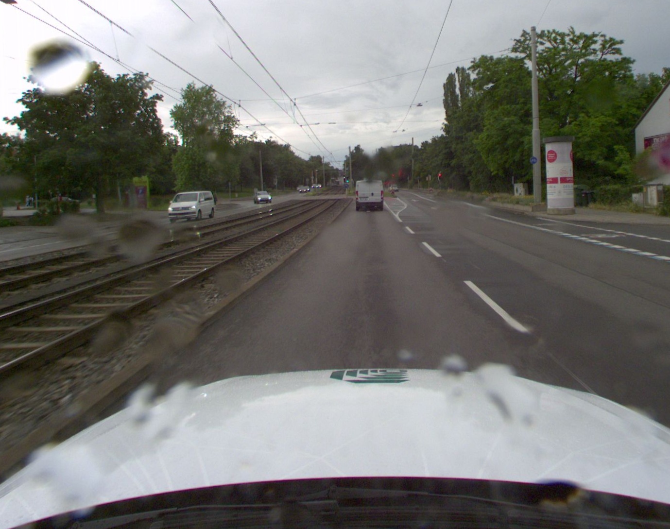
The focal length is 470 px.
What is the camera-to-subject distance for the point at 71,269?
10.8m

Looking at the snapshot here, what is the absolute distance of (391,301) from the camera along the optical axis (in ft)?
22.7

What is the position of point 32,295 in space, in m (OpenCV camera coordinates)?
(-5.42, 0.48, 9.02)

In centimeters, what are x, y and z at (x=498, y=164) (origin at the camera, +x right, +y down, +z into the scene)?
(1463, -879, 4044)

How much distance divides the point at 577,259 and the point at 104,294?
9596 mm

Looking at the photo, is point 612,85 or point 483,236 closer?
point 483,236

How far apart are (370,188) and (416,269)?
959 inches

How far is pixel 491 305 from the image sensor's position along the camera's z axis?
21.5 ft

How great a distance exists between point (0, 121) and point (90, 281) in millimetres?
36688

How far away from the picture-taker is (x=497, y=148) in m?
40.0

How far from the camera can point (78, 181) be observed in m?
40.8

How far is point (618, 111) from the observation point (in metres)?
35.9

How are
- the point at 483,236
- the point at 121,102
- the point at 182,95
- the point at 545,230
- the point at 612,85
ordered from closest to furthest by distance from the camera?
1. the point at 483,236
2. the point at 545,230
3. the point at 121,102
4. the point at 612,85
5. the point at 182,95

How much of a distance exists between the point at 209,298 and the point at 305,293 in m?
1.47

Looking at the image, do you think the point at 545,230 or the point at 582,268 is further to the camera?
the point at 545,230

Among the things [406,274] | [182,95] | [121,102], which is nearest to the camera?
[406,274]

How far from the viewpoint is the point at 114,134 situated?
3371 cm

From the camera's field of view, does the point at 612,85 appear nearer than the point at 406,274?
No

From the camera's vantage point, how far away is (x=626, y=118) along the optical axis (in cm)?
3550

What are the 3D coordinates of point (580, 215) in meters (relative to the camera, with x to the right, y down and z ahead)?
(12.73, -2.52, 23.59)

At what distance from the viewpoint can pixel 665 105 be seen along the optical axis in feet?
96.7

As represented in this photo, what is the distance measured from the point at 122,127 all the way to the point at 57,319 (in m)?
31.4

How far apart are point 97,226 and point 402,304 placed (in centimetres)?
2968
